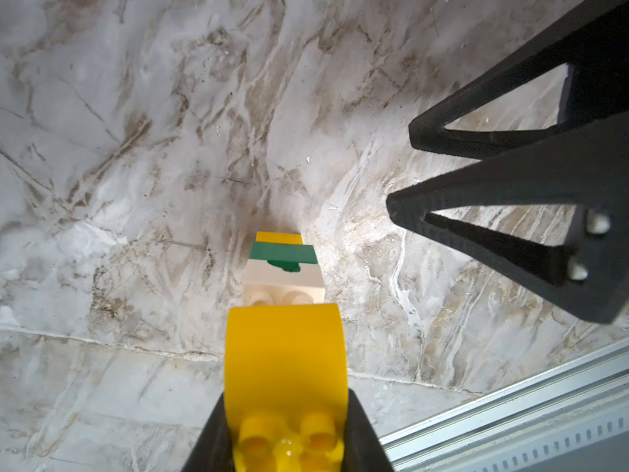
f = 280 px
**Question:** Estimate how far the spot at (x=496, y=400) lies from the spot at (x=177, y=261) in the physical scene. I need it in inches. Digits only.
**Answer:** 12.6

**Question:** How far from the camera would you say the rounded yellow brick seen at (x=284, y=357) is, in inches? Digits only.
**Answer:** 2.8

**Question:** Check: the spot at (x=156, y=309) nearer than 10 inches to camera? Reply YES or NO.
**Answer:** YES.

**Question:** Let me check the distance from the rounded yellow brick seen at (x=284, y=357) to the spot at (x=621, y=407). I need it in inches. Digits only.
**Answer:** 16.2

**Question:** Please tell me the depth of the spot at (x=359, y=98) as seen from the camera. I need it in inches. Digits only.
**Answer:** 7.0

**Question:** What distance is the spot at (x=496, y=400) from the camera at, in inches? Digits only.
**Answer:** 11.3

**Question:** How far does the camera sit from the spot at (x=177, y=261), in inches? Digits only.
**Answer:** 7.8

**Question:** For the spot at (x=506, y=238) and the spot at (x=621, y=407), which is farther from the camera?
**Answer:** spot at (x=621, y=407)

